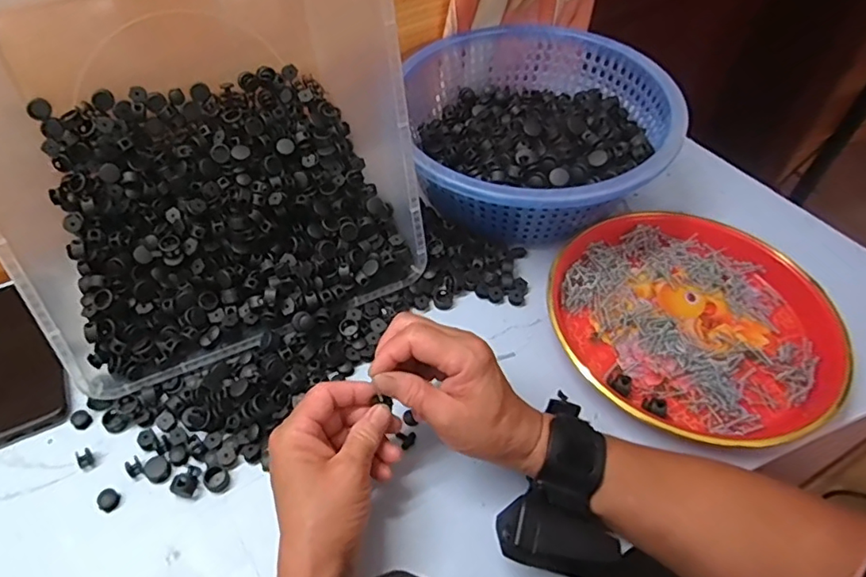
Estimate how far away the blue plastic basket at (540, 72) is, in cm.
55.5
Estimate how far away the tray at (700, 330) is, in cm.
45.8
